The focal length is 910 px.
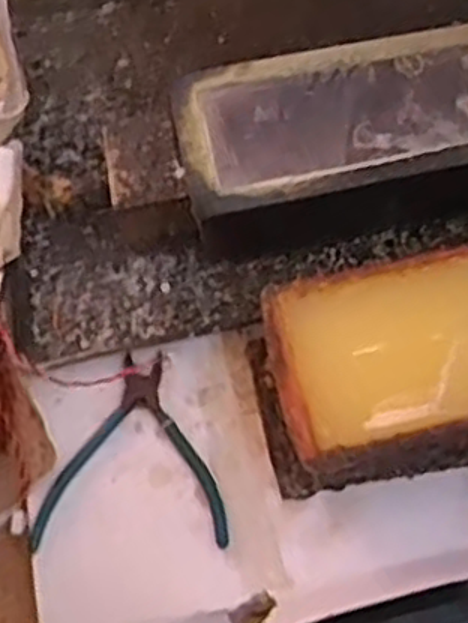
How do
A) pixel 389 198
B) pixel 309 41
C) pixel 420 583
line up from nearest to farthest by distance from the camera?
pixel 420 583 → pixel 389 198 → pixel 309 41

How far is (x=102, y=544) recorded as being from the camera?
63.3cm

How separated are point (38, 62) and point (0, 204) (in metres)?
0.199

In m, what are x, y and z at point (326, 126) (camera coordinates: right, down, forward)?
(0.070, -0.141, 0.683)

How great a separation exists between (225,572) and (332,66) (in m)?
0.382

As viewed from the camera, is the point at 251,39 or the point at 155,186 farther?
the point at 251,39

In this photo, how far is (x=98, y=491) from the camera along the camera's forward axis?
64.9 cm

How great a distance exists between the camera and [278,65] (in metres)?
0.712

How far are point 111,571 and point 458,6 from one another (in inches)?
23.39

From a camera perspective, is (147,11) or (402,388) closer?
(402,388)

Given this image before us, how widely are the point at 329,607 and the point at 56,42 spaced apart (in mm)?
559

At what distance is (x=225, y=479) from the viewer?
0.642 metres

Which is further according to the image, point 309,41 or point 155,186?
point 309,41

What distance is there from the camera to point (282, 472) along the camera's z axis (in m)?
0.637

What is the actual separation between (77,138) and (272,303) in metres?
0.272

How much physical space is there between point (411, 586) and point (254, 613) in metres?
0.103

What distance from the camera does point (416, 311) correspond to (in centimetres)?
62.8

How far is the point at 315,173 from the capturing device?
2.173 ft

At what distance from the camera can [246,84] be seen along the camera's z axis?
2.333 feet

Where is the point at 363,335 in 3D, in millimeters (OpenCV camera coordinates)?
(89, 16, 623)

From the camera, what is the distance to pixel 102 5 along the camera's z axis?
87.3 cm

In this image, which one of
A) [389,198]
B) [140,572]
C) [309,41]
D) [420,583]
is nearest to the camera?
[420,583]

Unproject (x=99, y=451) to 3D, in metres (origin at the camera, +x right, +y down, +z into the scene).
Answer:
(-0.091, 0.094, 0.662)
